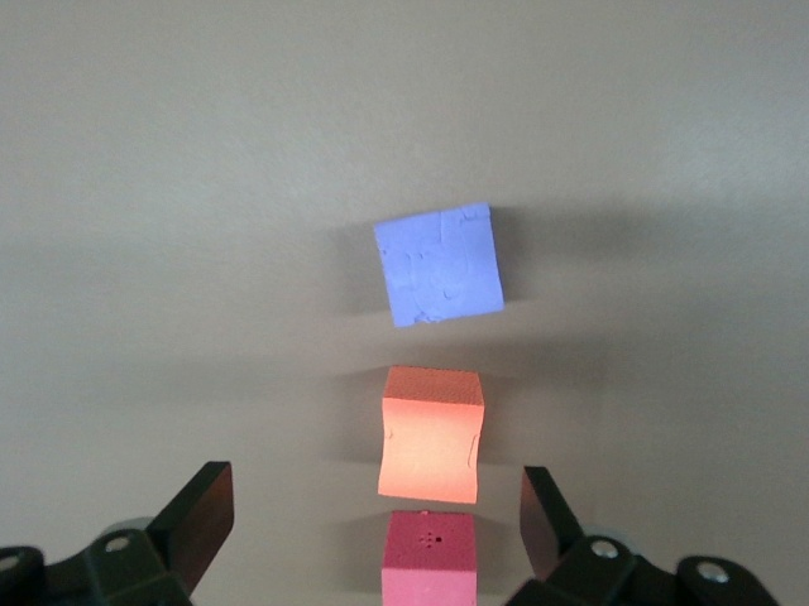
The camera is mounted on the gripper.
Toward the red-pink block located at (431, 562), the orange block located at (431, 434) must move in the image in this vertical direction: down.
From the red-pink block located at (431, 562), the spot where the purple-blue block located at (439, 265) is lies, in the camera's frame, 0.2 cm right, 18.5 cm up and 4.8 cm back.
